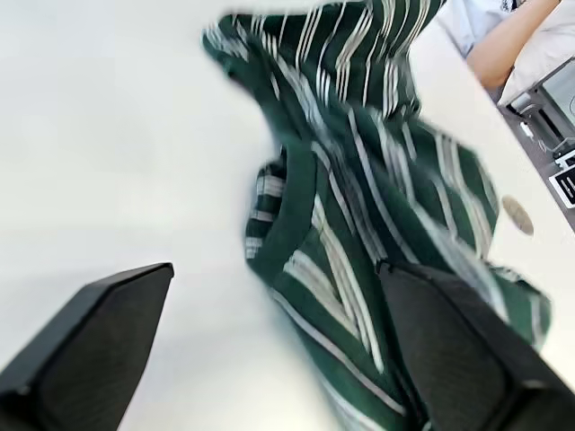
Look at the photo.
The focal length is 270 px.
Is point column 284, row 211 at a shallower depth than point column 91, row 417? Write 1 for yes and 0 for no.
0
Which has the larger distance to the camera, point column 549, row 206 or point column 128, row 402?
Point column 549, row 206.
How far from the camera would you say point column 295, row 235 is?
14.3cm.
Depth of point column 319, row 320 from the viewer?
12.9cm.
Is point column 95, row 344 in excess of 4.3cm from the lens? Write 1 for yes and 0 for no.
1
What distance is there between point column 319, row 320 and point column 295, row 235?
4.4cm.
